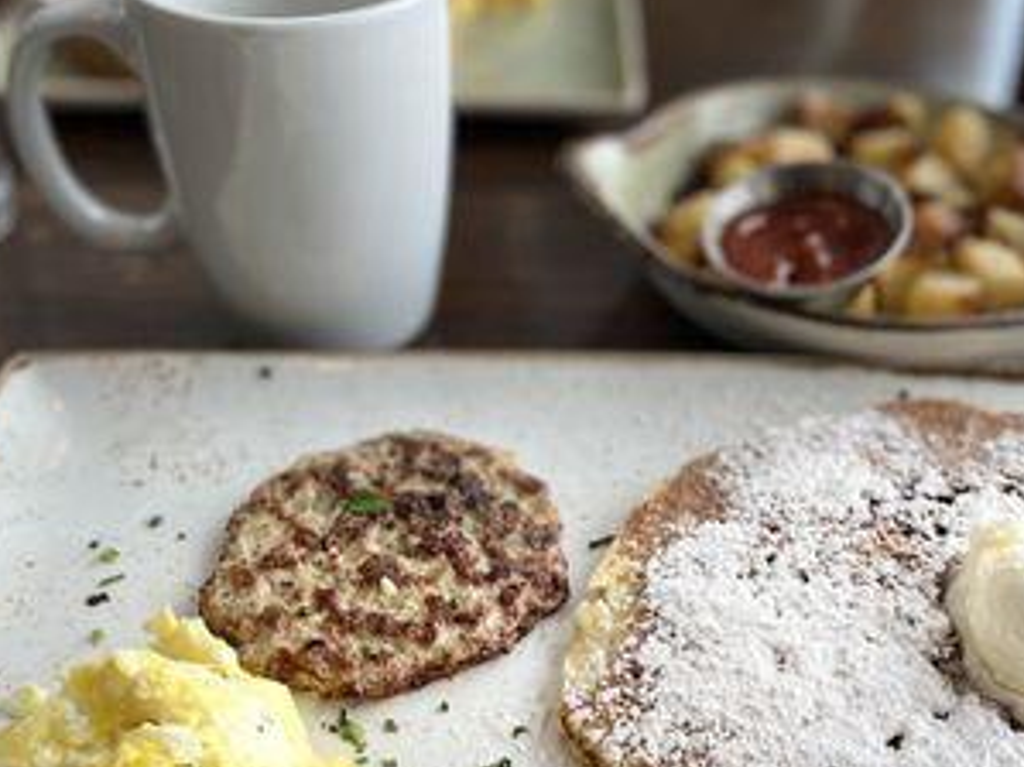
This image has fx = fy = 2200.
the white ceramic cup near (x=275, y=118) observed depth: 54 cm
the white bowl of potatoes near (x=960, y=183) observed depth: 63 cm
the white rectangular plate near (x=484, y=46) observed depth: 75 cm
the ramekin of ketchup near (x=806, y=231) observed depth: 60 cm
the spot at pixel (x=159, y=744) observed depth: 44 cm
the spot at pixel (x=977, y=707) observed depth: 47 cm
